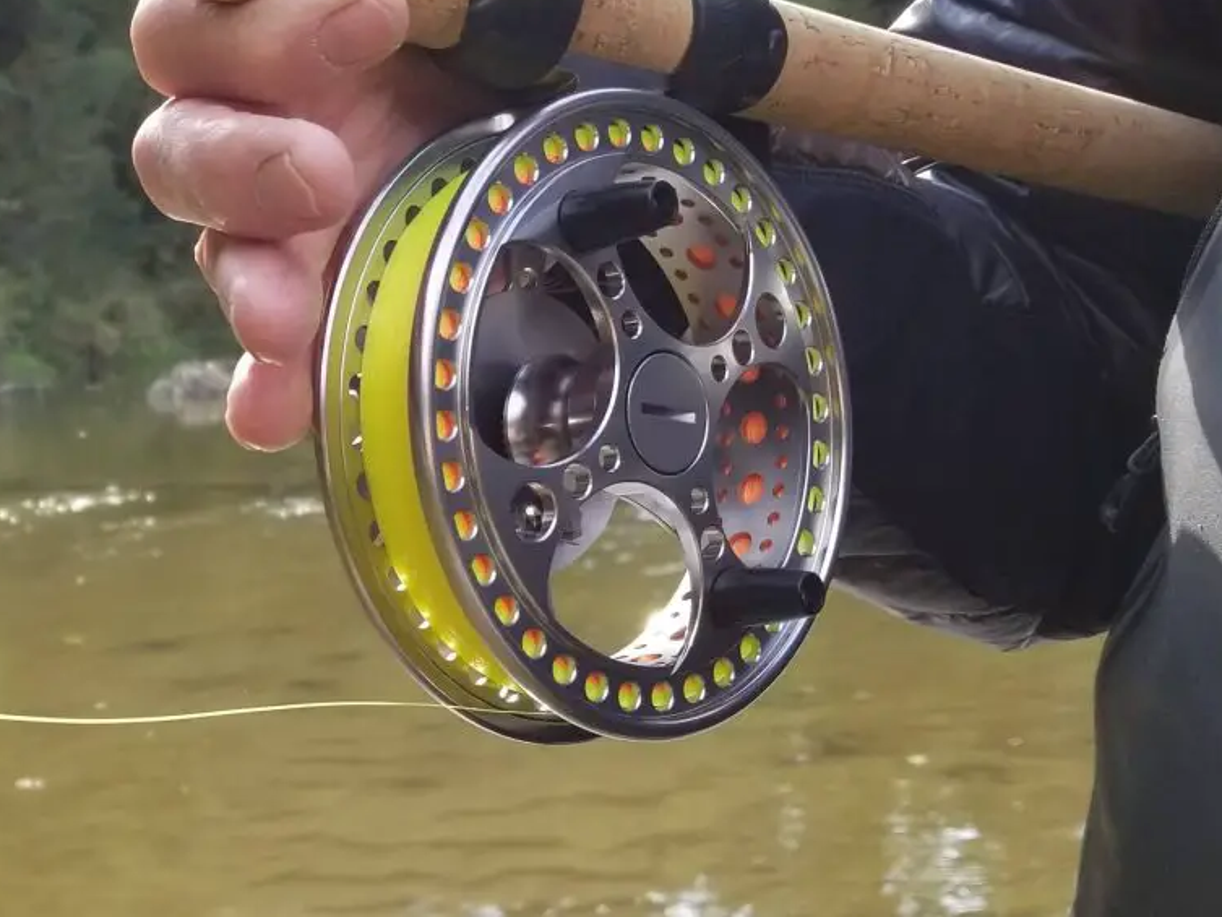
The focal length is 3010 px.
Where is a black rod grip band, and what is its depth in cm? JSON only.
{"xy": [507, 12], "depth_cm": 50.9}
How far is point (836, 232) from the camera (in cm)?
61.0
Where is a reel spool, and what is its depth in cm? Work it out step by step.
Location: (580, 409)
Edge pixels: (565, 99), (601, 732)
Span in the image = √((601 − 565)² + (732 − 99)²) = 634 px
Actual span ≈ 11.1 cm
Distance from the camera = focal length × actual span / span in the image = 3010 × 11.1 / 634 = 52.7 cm
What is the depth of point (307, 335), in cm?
50.5
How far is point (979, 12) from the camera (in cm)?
65.7
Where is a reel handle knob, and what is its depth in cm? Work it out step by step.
Location: (763, 596)
Edge pixels: (705, 604), (825, 591)
Span in the image = √((825 − 705)² + (604 − 591)²) = 121 px
Actual span ≈ 2.1 cm
Distance from the camera = focal length × actual span / span in the image = 3010 × 2.1 / 121 = 52.2 cm
